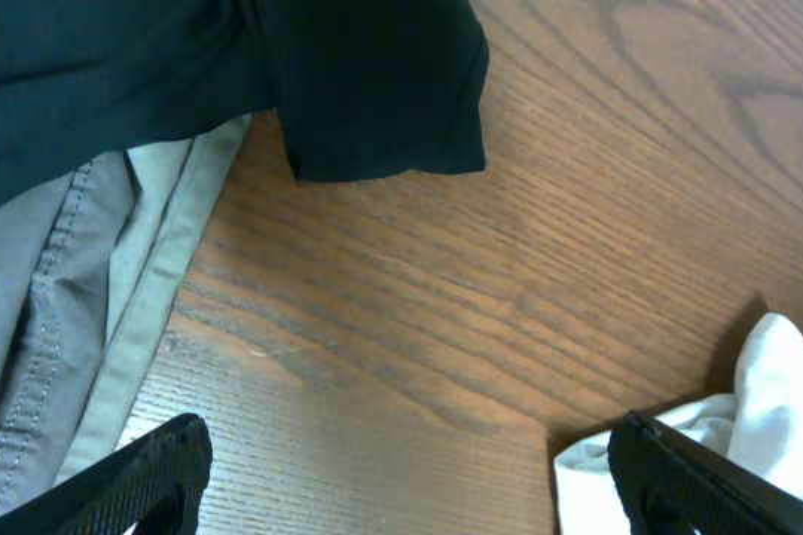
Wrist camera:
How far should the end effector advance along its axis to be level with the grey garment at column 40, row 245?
Approximately 3.1 inches.

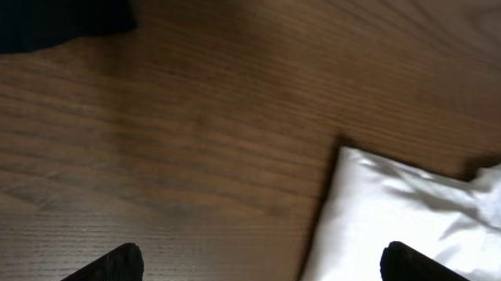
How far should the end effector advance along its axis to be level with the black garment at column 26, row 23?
Approximately 4.2 inches.

